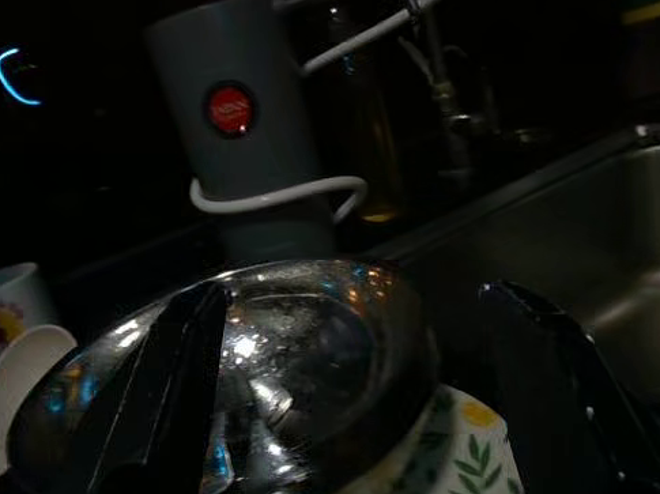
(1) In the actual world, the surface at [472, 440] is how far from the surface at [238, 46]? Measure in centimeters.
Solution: About 35.0 cm.
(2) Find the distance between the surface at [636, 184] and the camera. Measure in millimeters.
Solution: About 687 mm.
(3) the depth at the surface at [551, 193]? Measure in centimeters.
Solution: About 64.6 cm.
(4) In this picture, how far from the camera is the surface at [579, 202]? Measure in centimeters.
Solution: About 66.5 cm.
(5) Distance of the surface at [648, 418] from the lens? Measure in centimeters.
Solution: About 7.1 cm.
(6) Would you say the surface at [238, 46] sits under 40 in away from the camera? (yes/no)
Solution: Yes.
